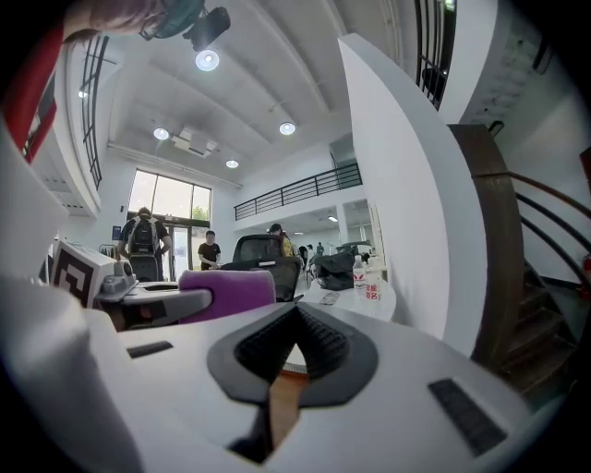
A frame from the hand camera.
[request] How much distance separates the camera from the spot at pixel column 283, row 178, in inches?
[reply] 210 inches
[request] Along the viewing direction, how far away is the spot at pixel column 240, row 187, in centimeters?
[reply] 670 centimeters
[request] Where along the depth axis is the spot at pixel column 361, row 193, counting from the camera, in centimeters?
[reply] 384 centimeters
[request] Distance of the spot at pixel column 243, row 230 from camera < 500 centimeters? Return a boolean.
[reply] false
